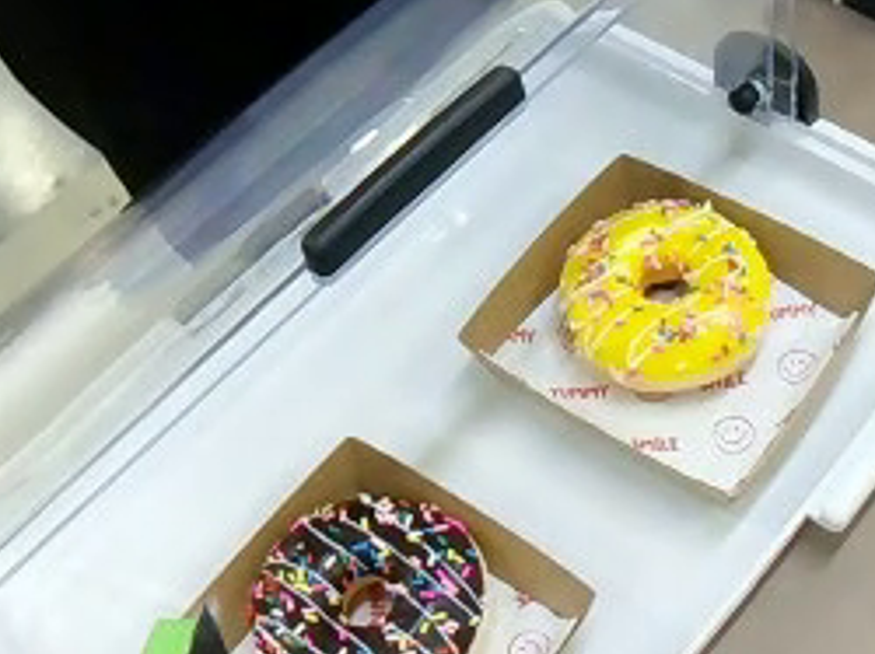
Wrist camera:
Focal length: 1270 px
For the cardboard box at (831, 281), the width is 142 mm.
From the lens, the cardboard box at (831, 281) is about 557 mm away.
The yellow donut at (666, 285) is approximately 89 mm in width.
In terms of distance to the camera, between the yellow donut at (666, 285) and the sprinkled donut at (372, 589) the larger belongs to the yellow donut.
